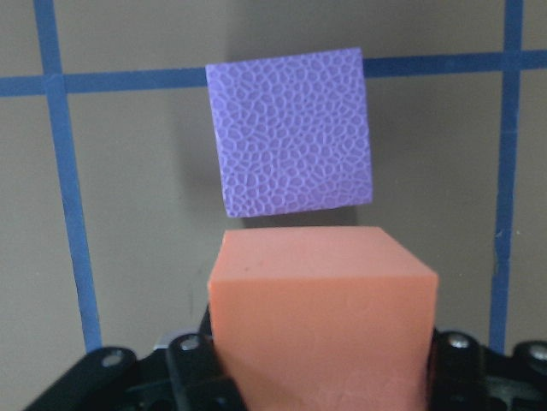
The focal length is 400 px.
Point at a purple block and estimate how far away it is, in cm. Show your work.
Position in the image: (290, 133)
Opposite edges: (283, 56), (301, 211)
Size in pixels = √((301 − 283)² + (211 − 56)²) = 156 px
Physical size ≈ 5.9 cm
Distance from the camera = focal length × physical size ÷ size in pixels = 400 × 5.9 ÷ 156 = 15.1 cm
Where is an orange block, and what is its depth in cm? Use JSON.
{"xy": [320, 300], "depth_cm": 11.2}
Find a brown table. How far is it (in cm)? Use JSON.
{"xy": [137, 214], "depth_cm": 22.1}
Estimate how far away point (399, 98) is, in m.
0.21
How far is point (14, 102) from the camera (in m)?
0.21
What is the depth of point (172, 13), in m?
0.20
